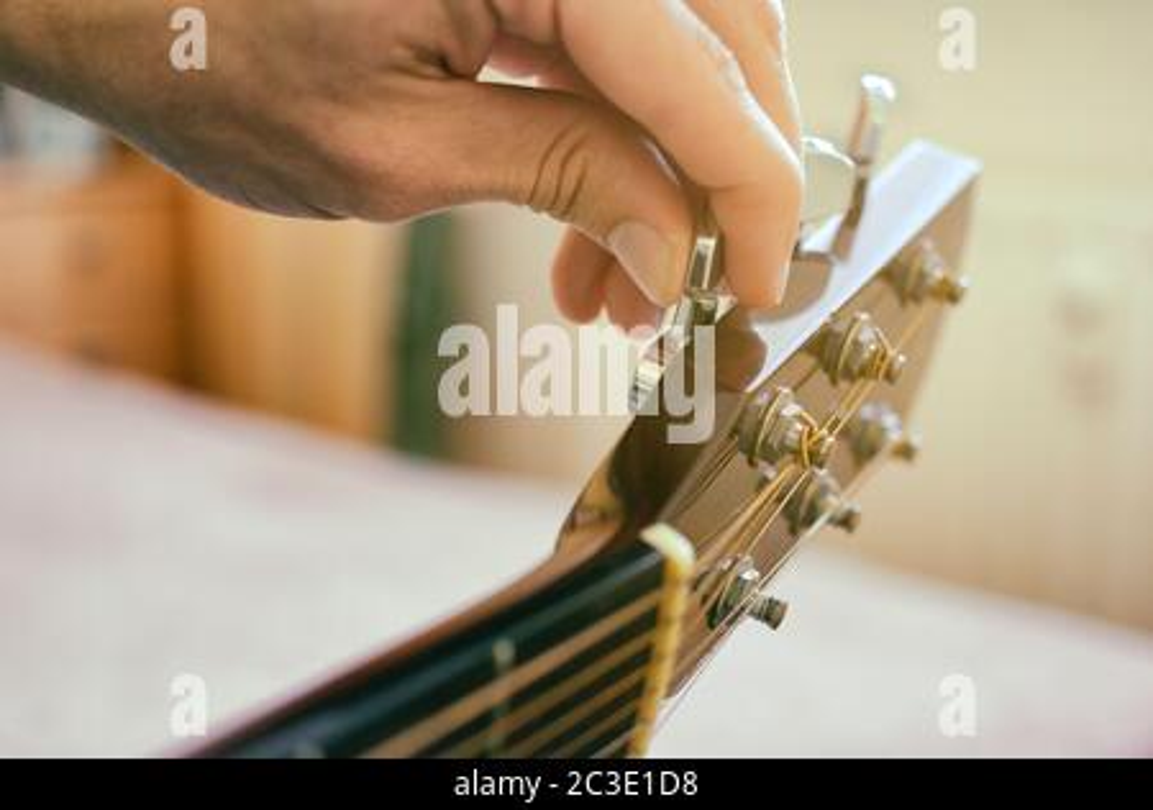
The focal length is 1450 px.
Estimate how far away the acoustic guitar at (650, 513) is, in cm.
54.5
